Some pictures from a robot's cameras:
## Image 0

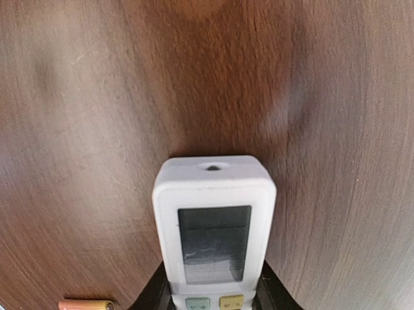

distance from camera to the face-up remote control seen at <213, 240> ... 6.5 centimetres
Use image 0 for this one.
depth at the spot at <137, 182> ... 8.1 centimetres
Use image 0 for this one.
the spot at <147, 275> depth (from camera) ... 10.1 centimetres
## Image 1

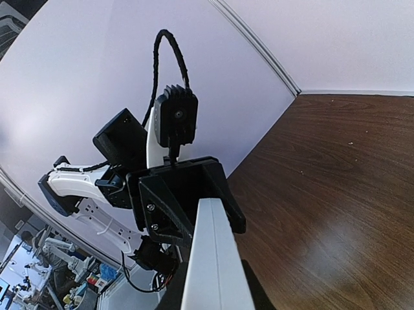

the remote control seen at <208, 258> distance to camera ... 7.3 centimetres
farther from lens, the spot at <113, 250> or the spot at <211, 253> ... the spot at <113, 250>
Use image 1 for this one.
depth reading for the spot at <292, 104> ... 76.8 centimetres
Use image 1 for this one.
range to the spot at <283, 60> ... 74.1 centimetres
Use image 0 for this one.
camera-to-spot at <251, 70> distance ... 7.0 centimetres
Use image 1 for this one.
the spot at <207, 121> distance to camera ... 76.0 centimetres
